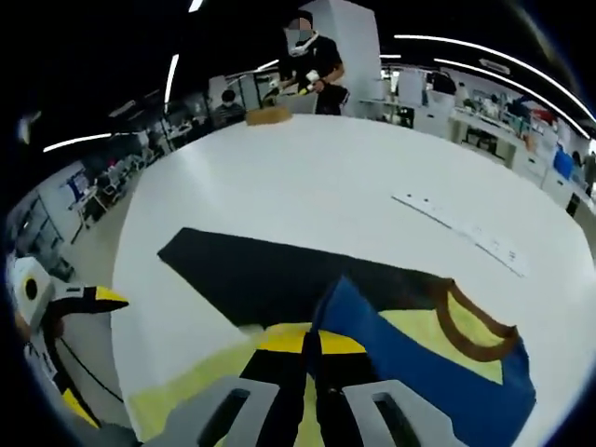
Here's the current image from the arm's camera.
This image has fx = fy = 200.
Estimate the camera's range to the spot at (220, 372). 15.7 centimeters
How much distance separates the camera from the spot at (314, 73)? 91.3 centimeters
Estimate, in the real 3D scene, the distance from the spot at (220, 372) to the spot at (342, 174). 42.8 centimeters
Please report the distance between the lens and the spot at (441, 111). 137.2 centimeters
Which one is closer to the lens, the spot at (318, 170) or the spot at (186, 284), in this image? The spot at (186, 284)
